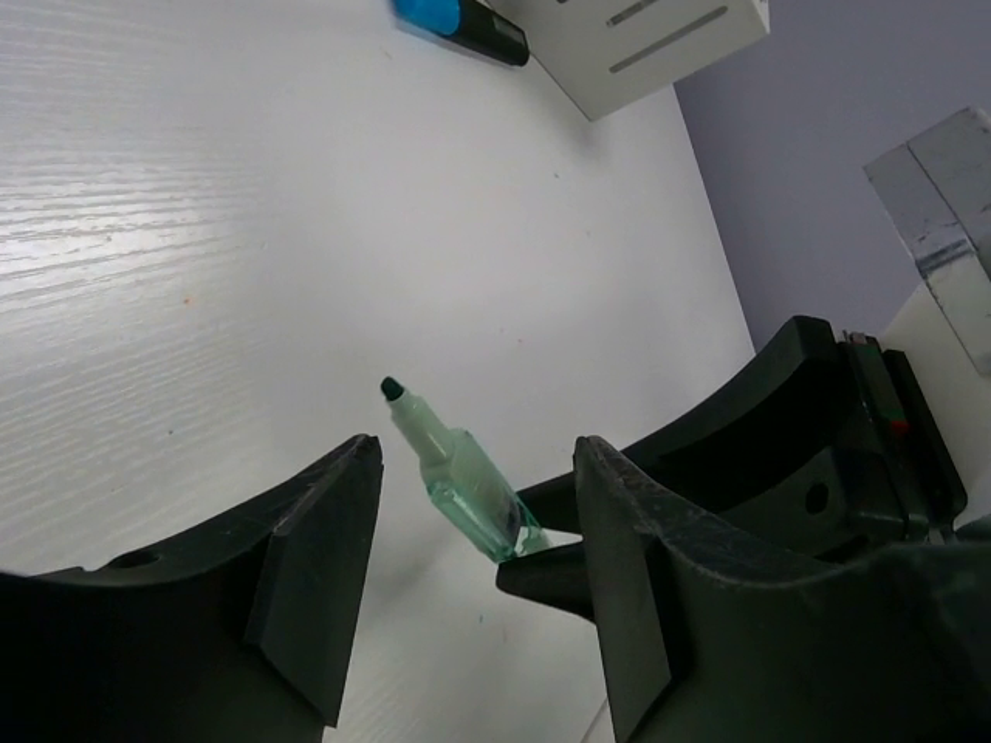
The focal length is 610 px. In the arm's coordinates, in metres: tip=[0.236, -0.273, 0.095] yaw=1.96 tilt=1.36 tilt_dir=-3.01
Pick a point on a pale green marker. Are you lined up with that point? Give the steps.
Pale green marker: pixel (469, 491)
Spot straight below the gripper: (285, 488)
Error right in the picture: about 0.026 m
Error up in the picture: about -0.004 m
Picture right, in the arm's axes = (cos(yaw), sin(yaw)) = (cos(1.96), sin(1.96)) = (-0.379, 0.925)
Picture up, in the arm's axes = (-sin(yaw), cos(yaw)) = (-0.925, -0.379)
Move = error right * picture right + error up * picture up = 0.026 * (-0.379, 0.925) + (-0.004) * (-0.925, -0.379) = (-0.006, 0.026) m
New position = tip + move = (0.236, -0.273) + (-0.006, 0.026) = (0.230, -0.247) m
Distance to move = sqrt((-0.006)^2 + 0.026^2) = 0.027 m
Lined up (within 0.02 m)? 0.027 >= 0.02, so no
